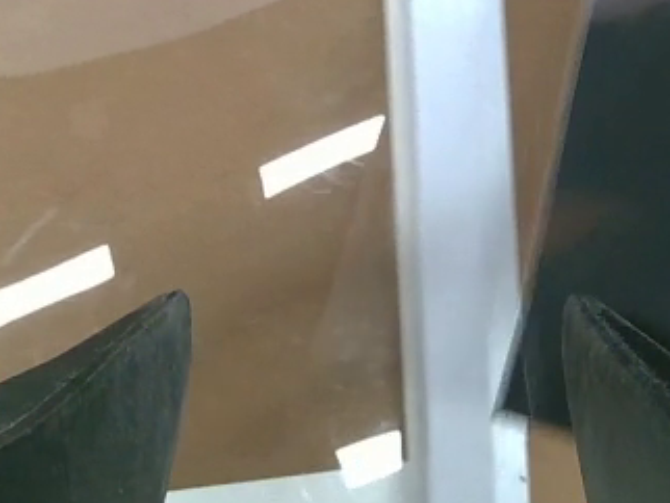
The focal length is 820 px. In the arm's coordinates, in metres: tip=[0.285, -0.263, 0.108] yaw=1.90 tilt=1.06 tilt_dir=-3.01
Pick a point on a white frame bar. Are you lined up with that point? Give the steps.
White frame bar: pixel (450, 119)
Where the gripper would land if it went straight down: (285, 322)
Gap right in the image ≈ 0.041 m
Gap up in the image ≈ 0.057 m
Image right, in the arm's axes = (cos(yaw), sin(yaw)) = (cos(1.90), sin(1.90)) = (-0.323, 0.946)
Image up, in the arm's axes = (-sin(yaw), cos(yaw)) = (-0.946, -0.323)
Move = gap right × image right + gap up × image up = 0.041 × (-0.323, 0.946) + 0.057 × (-0.946, -0.323) = (-0.067, 0.020) m
New position = tip + move = (0.285, -0.263) + (-0.067, 0.020) = (0.218, -0.243) m
Distance to move = √((-0.067)² + 0.020²) = 0.070 m
Lined up (within 0.02 m)? 0.070 ≥ 0.02, so no
